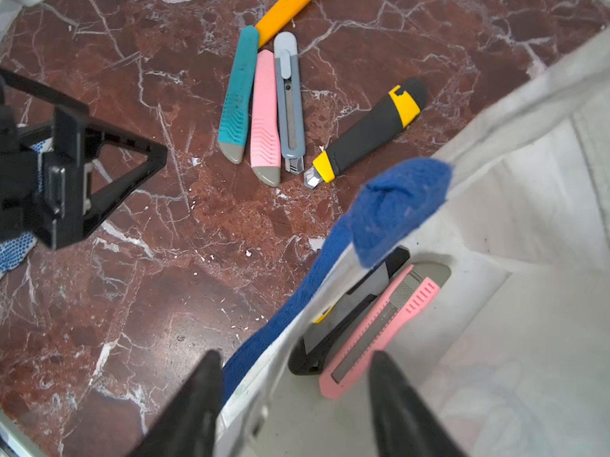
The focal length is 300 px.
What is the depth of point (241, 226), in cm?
34.1
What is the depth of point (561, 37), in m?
0.33
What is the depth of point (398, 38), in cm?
35.4
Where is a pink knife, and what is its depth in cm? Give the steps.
Position in the image: (265, 150)
Endpoints: (265, 50), (265, 182)
Size in pixels = 182 − 50 = 132 px
Physical size ≈ 15.6 cm
Distance from the camera = focal length × physical size ÷ size in pixels = 300 × 15.6 ÷ 132 = 35.5 cm
